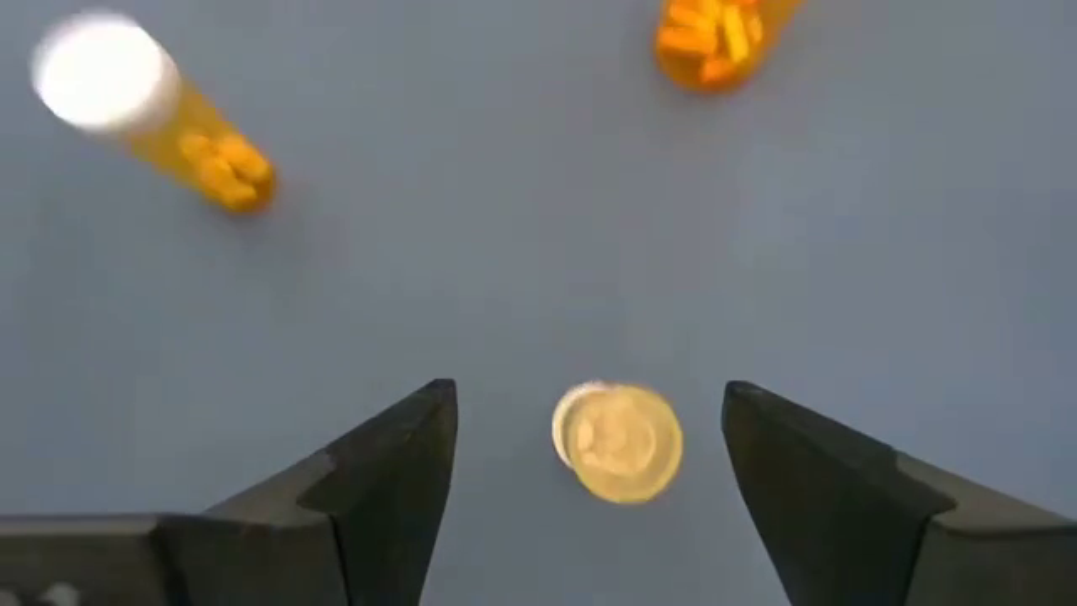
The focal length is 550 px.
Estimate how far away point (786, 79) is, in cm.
18.7
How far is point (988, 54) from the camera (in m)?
0.189
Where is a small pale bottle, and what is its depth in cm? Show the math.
Pixel: (618, 440)
Opposite edges: (617, 384), (617, 502)
Span in pixels = 502 - 384 = 118 px
Physical span ≈ 2.4 cm
Distance = focal length × physical span / span in pixels = 550 × 2.4 / 118 = 11.2 cm
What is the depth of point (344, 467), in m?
0.069
